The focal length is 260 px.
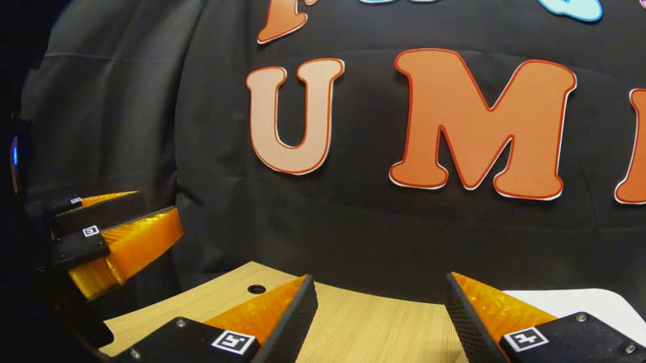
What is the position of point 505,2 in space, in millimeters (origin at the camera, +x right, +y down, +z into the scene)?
(342, -420, 282)

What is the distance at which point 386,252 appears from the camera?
584 millimetres

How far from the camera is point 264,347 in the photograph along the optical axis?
0.257ft

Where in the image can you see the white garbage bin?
(600, 310)

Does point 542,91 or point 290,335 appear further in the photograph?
point 542,91

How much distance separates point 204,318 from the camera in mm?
502

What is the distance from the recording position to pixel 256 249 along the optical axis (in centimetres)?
83.7

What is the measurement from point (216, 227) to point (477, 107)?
811mm

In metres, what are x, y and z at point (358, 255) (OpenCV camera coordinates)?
(0.087, 0.218, 0.628)

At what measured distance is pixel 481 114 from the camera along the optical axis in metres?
0.383

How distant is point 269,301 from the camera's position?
0.394ft

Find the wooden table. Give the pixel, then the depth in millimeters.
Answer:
[359,353], 423 millimeters

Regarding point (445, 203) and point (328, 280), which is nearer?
point (445, 203)

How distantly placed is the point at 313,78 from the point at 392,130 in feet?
0.770

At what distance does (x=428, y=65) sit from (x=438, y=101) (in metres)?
0.084

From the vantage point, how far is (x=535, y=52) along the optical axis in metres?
0.288

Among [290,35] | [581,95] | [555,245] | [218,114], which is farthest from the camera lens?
[218,114]

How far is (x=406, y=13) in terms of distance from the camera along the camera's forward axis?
0.402 meters

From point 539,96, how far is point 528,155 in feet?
0.441
